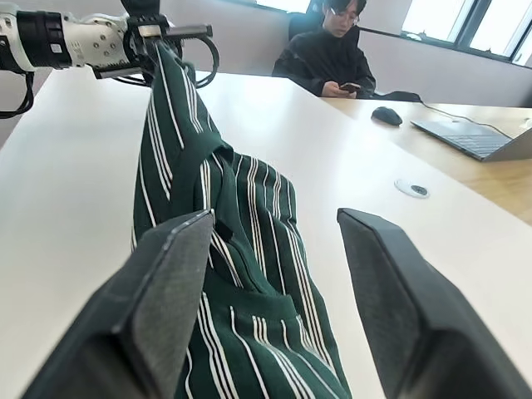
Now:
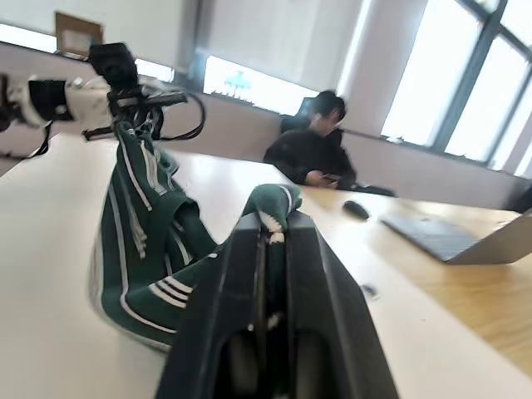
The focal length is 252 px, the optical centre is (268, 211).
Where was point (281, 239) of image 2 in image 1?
moved
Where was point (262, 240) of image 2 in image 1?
on the gripper
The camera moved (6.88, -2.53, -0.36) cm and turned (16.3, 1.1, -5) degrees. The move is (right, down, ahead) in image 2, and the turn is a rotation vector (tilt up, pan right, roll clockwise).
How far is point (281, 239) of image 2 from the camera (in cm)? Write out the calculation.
Same point in image 1: it moved, so can't triangulate
Depth ≈ 7.4 cm
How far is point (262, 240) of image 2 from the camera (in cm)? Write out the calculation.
Same point in image 1: it moves with the camera, so can't triangulate
Depth ≈ 7.2 cm
